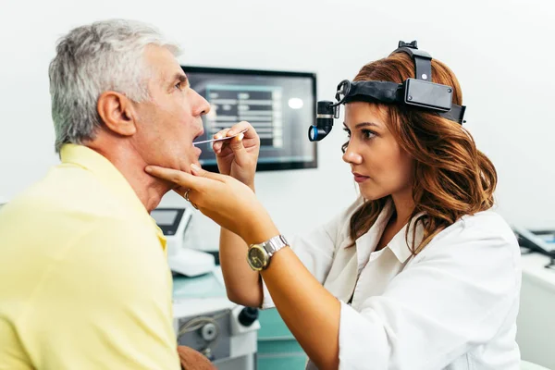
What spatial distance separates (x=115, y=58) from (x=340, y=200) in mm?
1534

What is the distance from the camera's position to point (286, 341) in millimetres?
2072

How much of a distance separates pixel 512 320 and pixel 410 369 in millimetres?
341

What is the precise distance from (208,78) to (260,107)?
0.81 ft

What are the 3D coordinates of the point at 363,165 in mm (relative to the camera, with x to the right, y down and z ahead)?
(219, -51, 1181)

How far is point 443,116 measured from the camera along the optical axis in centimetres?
113

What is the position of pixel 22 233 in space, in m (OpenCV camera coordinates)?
(-0.39, 0.07, 0.70)

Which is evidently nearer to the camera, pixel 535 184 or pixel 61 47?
pixel 61 47

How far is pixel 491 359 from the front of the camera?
105cm

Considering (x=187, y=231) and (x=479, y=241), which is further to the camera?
(x=187, y=231)

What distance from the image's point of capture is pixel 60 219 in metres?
0.71

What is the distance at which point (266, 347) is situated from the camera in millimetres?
2086

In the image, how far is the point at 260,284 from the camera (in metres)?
1.32

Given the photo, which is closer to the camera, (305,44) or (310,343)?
(310,343)

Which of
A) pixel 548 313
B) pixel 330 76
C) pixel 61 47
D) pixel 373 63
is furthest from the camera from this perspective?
pixel 330 76

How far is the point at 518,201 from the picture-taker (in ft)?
8.06

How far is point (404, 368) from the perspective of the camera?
35.9 inches

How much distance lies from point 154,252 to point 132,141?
0.31 m

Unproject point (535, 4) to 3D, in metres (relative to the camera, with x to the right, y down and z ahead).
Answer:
(1.31, -0.92, 2.35)

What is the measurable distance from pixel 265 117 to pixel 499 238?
1.15 meters

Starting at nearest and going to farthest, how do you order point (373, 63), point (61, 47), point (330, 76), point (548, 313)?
1. point (61, 47)
2. point (373, 63)
3. point (548, 313)
4. point (330, 76)

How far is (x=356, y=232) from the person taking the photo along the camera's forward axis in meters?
1.38

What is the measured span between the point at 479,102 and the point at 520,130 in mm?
277
